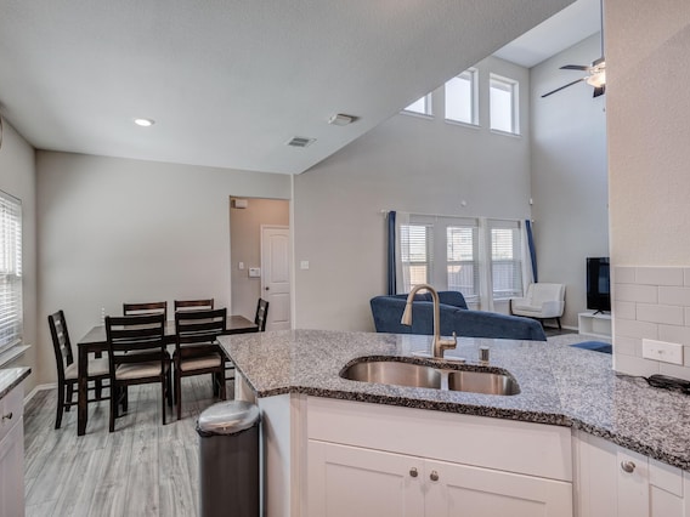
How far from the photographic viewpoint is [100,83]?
7.80ft

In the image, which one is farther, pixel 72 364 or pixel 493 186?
pixel 493 186

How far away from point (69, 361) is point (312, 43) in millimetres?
3463

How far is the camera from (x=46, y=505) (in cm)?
192

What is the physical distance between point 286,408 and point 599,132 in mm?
7404

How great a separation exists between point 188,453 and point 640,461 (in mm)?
2555

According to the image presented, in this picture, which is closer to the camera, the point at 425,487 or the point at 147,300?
the point at 425,487

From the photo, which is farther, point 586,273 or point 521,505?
point 586,273

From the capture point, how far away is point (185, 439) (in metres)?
2.67

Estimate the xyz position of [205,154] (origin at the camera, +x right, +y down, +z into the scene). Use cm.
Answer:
(-162, -120, 407)

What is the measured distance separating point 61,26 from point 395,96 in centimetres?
209

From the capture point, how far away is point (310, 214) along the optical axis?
5.18 metres

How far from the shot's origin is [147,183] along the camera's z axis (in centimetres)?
423

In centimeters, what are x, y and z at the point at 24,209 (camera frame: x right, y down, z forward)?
(-319, -49, 342)

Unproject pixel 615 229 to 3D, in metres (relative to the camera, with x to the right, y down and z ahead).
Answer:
(1.09, -0.12, 1.51)

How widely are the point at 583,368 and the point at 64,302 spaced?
468 centimetres

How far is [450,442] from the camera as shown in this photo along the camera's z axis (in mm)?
1188

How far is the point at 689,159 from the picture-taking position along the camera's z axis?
131 cm

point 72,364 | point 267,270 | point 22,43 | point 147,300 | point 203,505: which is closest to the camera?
point 203,505

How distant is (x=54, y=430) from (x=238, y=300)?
3378 mm

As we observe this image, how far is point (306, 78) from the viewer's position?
2438 millimetres

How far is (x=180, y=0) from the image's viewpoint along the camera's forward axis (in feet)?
5.49

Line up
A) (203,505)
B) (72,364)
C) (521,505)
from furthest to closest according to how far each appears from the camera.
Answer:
(72,364)
(203,505)
(521,505)
